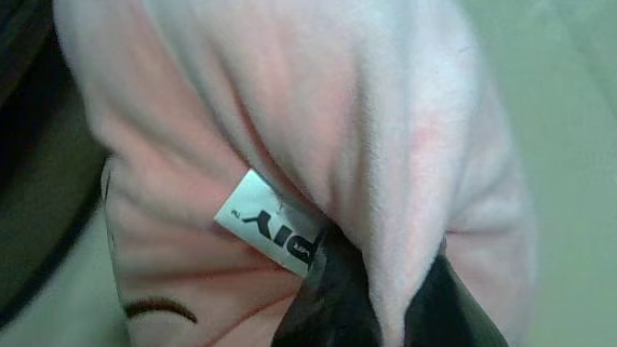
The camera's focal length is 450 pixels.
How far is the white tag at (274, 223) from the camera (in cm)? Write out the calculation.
True size ≈ 1.3 cm
Opposite edges: (258, 248), (288, 204)
Size in the image = sqrt((288 - 258)^2 + (248 - 204)^2) = 53 px
Depth = focal length * true size / size in the image = 450 * 1.3 / 53 = 11.0 cm
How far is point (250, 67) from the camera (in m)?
0.089
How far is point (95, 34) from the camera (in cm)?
11.4
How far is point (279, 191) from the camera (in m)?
0.105
